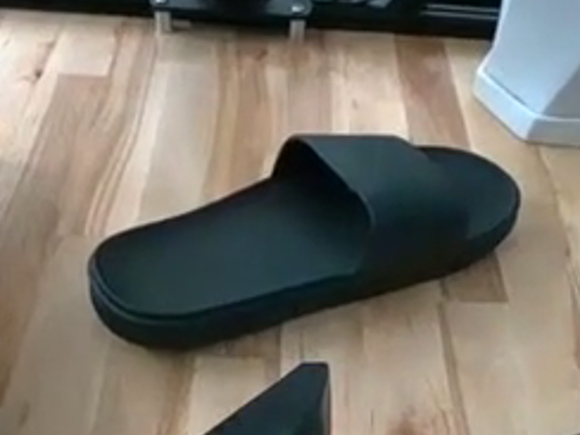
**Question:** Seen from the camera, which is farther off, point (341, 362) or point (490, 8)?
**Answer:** point (490, 8)

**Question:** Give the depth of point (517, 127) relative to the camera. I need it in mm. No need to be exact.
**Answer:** 569

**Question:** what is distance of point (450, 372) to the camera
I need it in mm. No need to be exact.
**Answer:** 406

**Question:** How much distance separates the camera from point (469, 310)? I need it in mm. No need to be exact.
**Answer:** 439

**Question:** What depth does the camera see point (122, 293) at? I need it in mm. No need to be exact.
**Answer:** 398

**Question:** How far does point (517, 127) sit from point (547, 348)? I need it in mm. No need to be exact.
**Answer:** 208

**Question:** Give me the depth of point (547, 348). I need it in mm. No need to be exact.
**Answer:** 420

